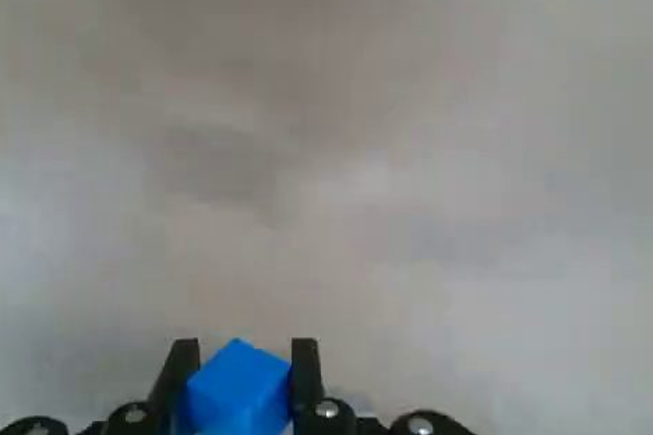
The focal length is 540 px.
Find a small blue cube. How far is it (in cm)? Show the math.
Position in the image: (237, 399)
Edge pixels: (201, 368), (283, 428)
Size in pixels = √((283 − 201)² + (428 − 368)²) = 102 px
Real size ≈ 2.5 cm
Distance = focal length × real size ÷ size in pixels = 540 × 2.5 ÷ 102 = 13.2 cm
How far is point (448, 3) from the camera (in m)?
0.17
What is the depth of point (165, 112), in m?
0.20
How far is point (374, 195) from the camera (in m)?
0.19
